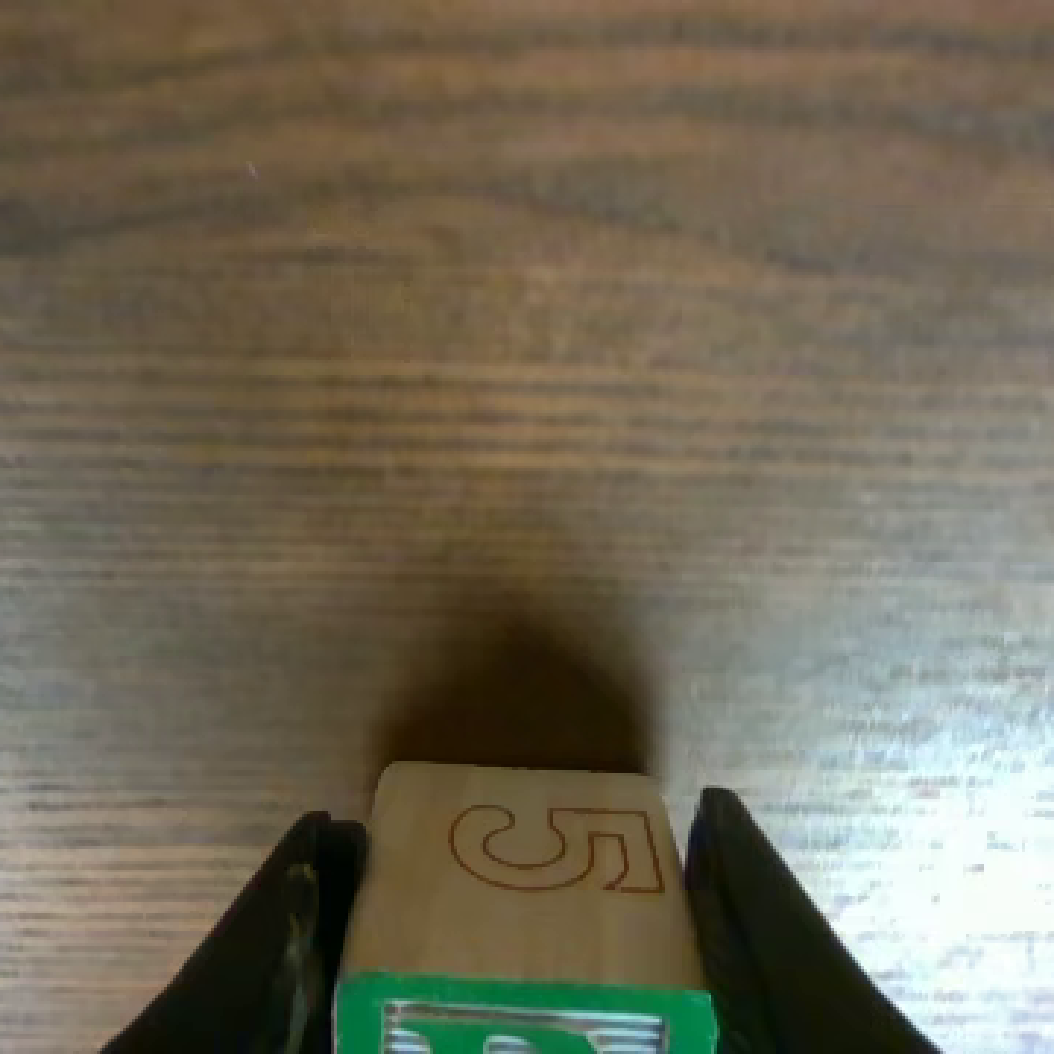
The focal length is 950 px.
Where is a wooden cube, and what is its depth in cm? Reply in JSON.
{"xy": [525, 935], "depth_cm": 7.6}
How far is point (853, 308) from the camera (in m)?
0.090
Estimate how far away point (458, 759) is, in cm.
10.3
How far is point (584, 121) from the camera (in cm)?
8.4
